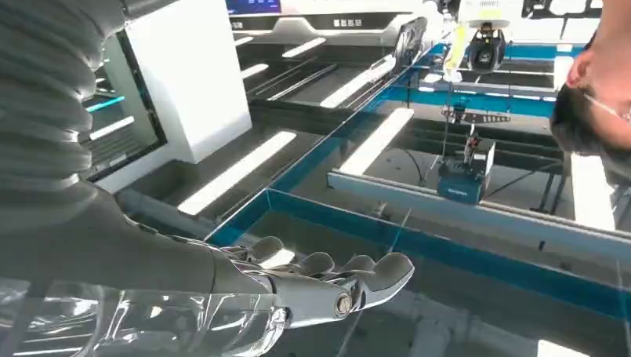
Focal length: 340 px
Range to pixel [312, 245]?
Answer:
261.6 centimetres.
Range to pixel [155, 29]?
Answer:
307.0 centimetres.
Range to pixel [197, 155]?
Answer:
386.5 centimetres.
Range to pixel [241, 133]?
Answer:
432.4 centimetres.
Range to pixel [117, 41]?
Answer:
338.7 centimetres.
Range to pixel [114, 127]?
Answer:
369.3 centimetres.
